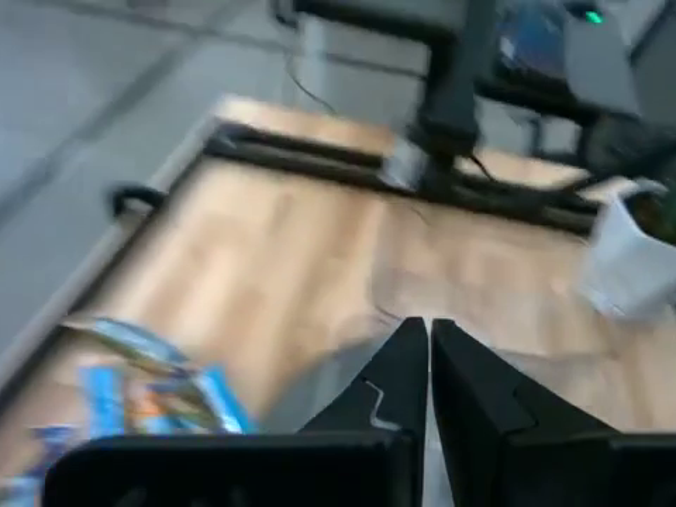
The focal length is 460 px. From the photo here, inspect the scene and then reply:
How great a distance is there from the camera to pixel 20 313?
1.522m

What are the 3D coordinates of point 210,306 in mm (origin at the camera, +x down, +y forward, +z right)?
(63, 557, -149)

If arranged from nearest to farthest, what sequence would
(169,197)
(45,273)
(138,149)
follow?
1. (169,197)
2. (45,273)
3. (138,149)

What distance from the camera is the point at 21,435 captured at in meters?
0.450

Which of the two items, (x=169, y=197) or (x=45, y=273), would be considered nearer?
(x=169, y=197)

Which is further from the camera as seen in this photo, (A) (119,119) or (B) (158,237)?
(A) (119,119)

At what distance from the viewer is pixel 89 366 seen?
0.487 metres

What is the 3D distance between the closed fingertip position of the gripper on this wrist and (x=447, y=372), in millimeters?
26

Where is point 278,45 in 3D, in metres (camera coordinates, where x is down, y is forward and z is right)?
(-1.272, 2.849, -0.359)

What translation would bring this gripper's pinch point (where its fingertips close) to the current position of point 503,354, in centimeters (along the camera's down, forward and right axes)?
(10.0, 41.9, 17.6)

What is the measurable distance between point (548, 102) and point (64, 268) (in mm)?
1592

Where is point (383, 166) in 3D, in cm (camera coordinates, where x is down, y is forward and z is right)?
(-14.1, 74.3, 7.6)

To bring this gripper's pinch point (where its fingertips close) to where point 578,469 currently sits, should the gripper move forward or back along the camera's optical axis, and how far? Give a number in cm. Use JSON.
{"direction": "back", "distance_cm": 7.0}

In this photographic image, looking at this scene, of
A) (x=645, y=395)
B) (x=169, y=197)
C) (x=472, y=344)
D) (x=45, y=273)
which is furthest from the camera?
(x=45, y=273)

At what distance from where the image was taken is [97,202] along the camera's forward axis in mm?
1871

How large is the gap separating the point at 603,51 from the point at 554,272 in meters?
0.664

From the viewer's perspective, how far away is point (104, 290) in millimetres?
562

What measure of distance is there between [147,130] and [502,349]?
2093 mm

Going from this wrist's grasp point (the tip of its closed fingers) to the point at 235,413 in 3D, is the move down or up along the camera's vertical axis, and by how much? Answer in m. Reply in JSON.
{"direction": "down", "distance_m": 0.133}

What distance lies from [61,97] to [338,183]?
2.170 metres

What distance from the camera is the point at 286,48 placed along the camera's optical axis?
2825 mm

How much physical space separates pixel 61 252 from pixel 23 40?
65.57 inches

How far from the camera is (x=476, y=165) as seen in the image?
2.507ft

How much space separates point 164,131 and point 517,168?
185.1cm

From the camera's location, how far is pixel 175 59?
2637mm

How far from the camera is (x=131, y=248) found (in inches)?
23.96
